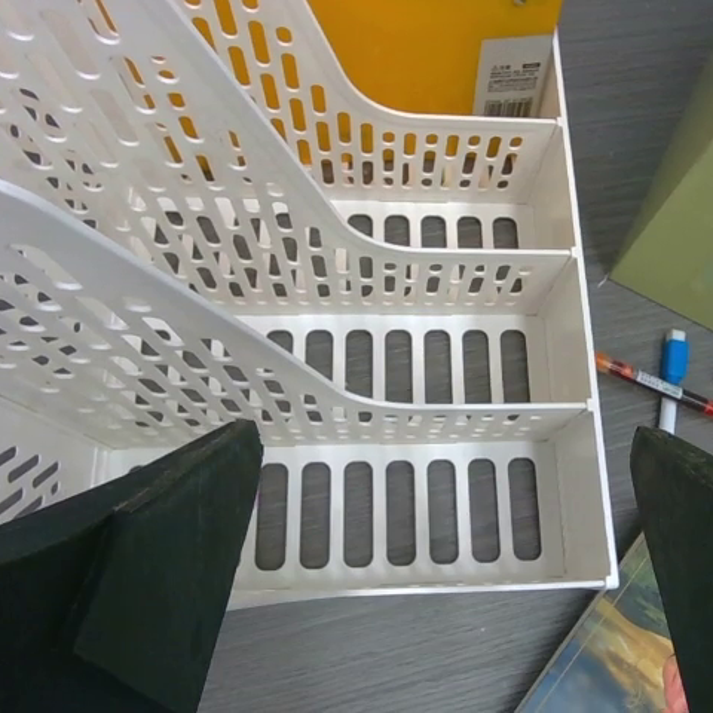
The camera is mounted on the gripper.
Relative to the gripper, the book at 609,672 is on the right.
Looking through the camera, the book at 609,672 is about 33cm away.
